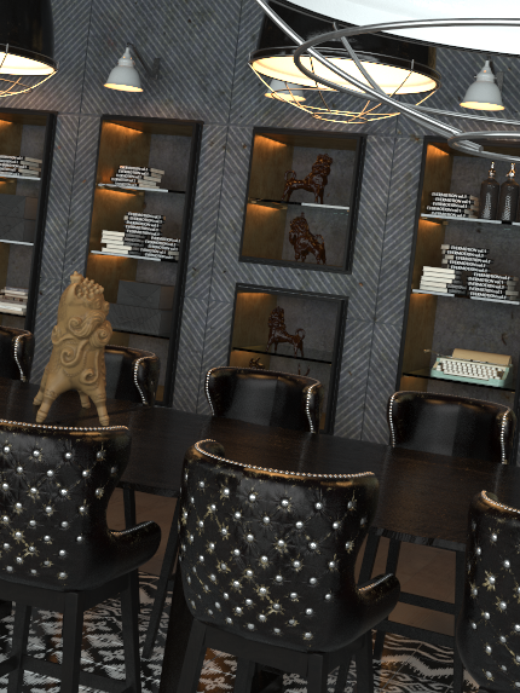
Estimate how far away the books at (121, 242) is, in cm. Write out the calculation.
Endpoints: (103, 238), (144, 245)
Real size ~ 27.5 cm
Size in pixels = sqrt((144 - 103)**2 + (245 - 238)**2) = 42 px
Focal length ~ 1070 px
Depth = focal length * real size / size in pixels = 1070 * 27.5 / 42 = 700.6 cm
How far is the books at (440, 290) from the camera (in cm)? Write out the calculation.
Endpoints: (419, 287), (467, 291)
Real size ~ 28.2 cm
Size in pixels = sqrt((467 - 419)**2 + (291 - 287)**2) = 48 px
Depth = focal length * real size / size in pixels = 1070 * 28.2 / 48 = 628.6 cm
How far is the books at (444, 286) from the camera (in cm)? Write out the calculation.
Endpoints: (419, 285), (463, 287)
Real size ~ 26.4 cm
Size in pixels = sqrt((463 - 419)**2 + (287 - 285)**2) = 44 px
Depth = focal length * real size / size in pixels = 1070 * 26.4 / 44 = 642.0 cm
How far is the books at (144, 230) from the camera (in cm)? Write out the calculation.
Endpoints: (125, 230), (162, 230)
Real size ~ 24.1 cm
Size in pixels = 162 - 125 = 37 px
Depth = focal length * real size / size in pixels = 1070 * 24.1 / 37 = 696.9 cm
